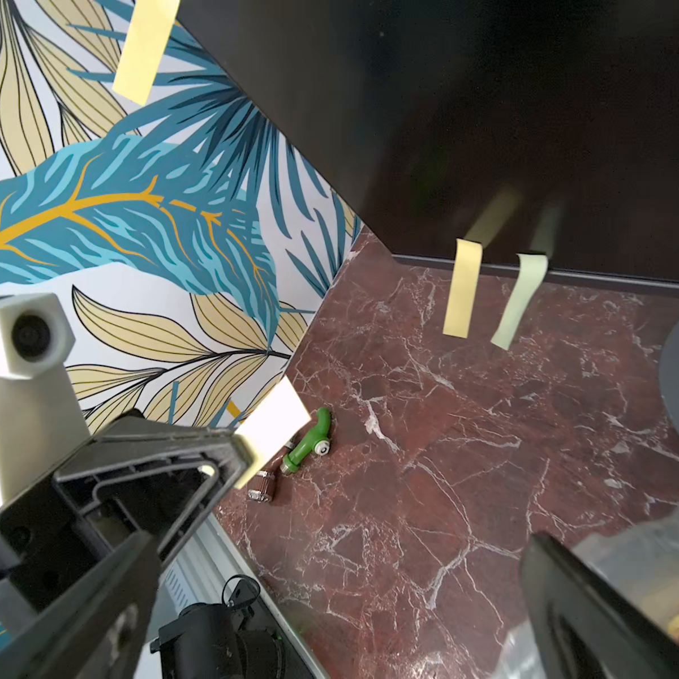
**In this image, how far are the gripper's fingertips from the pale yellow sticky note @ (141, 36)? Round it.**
27 centimetres

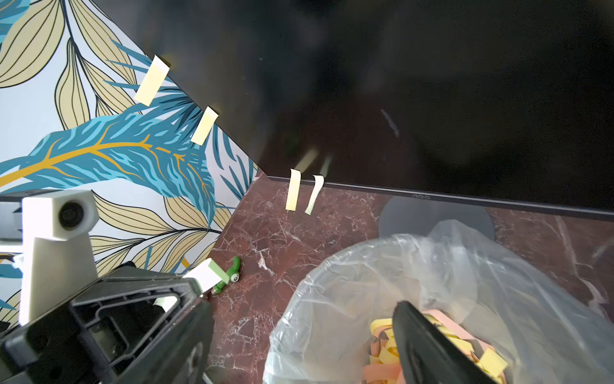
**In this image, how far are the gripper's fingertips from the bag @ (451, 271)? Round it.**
14 centimetres

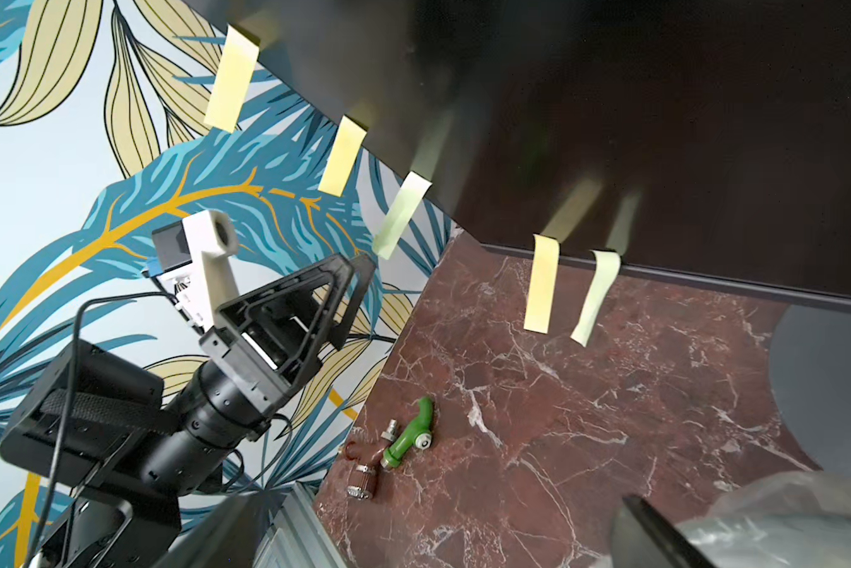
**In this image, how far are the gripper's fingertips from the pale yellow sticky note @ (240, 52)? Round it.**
28 centimetres

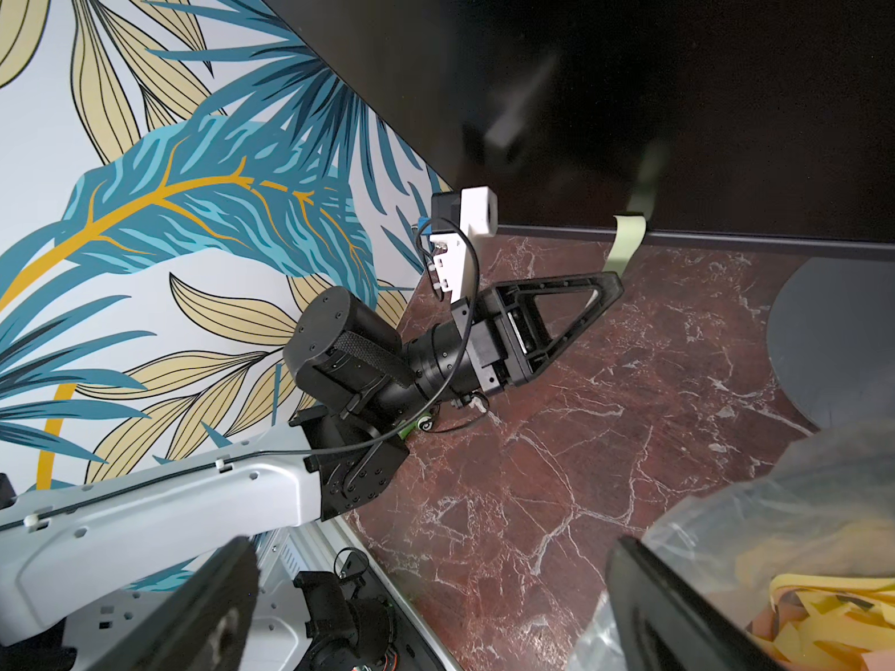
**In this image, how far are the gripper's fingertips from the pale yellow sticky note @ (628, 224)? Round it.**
25 centimetres

